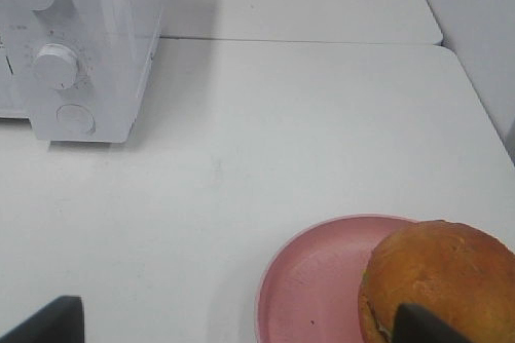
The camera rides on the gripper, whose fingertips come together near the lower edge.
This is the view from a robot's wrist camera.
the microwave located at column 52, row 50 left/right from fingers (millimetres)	156 left
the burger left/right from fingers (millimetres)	126 right
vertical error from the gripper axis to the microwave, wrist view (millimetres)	36 up
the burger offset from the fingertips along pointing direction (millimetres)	172
